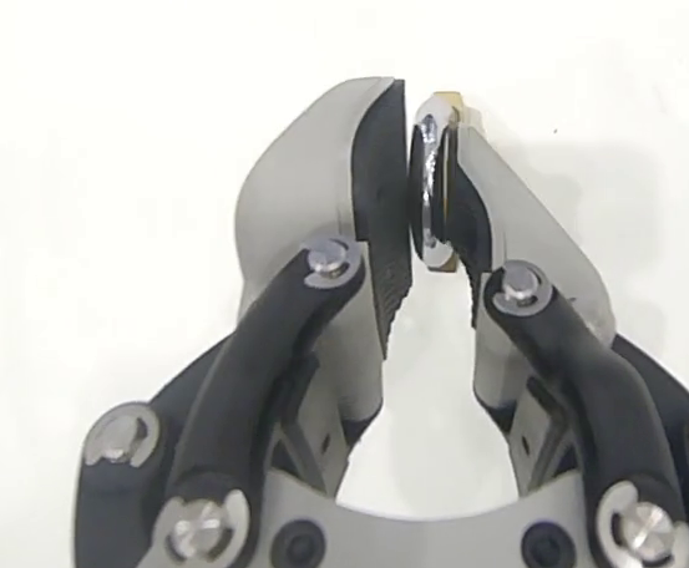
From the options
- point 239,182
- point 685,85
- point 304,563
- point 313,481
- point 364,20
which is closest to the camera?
point 304,563

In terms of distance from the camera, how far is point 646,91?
6.25 inches

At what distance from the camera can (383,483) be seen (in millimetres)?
206

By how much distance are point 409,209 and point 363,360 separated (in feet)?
0.109

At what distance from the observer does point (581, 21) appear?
0.161m

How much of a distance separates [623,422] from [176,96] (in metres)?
0.180

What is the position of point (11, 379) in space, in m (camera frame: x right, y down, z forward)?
(-0.120, 0.033, 0.243)

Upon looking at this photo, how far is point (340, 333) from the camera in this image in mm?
94

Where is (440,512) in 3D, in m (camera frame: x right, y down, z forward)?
(0.030, 0.070, 0.202)

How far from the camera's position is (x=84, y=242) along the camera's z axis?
0.225m

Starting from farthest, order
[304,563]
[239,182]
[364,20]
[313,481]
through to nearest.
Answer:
[239,182]
[364,20]
[313,481]
[304,563]

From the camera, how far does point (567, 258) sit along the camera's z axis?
0.098 meters

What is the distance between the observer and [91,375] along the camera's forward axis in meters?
0.232

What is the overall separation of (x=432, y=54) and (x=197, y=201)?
94 millimetres

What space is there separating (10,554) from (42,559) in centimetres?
1.4

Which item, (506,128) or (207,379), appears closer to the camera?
(207,379)

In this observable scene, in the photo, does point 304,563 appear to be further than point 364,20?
No

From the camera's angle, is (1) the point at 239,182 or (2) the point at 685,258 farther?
(1) the point at 239,182

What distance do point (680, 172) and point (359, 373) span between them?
120mm

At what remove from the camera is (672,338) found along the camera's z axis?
17.0 cm

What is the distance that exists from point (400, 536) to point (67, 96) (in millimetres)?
205

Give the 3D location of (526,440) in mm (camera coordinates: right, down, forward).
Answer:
(27, 23, 91)

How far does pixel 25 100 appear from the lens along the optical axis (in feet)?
0.733
